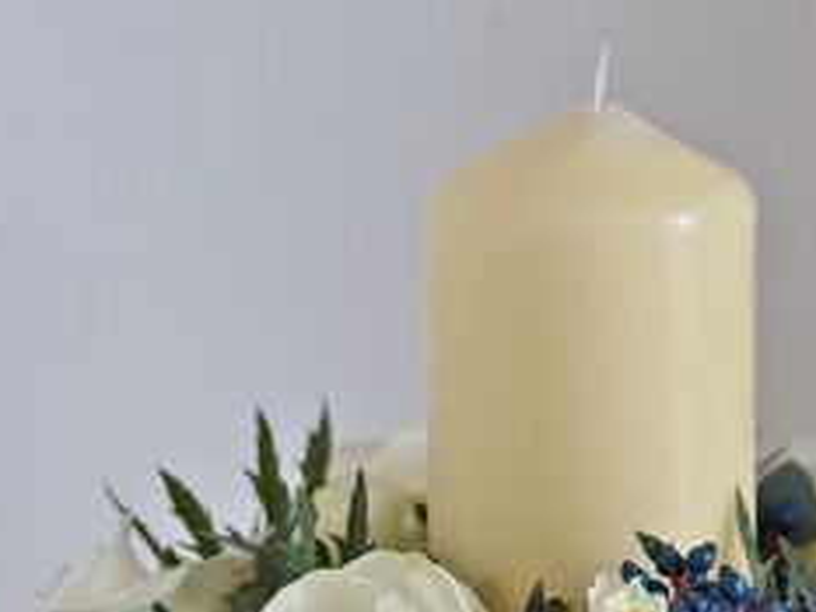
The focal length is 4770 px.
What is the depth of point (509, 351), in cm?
102.9
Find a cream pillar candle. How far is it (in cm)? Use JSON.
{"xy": [586, 354], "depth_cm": 102.5}
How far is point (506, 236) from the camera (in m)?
1.02
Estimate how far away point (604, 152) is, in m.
1.02
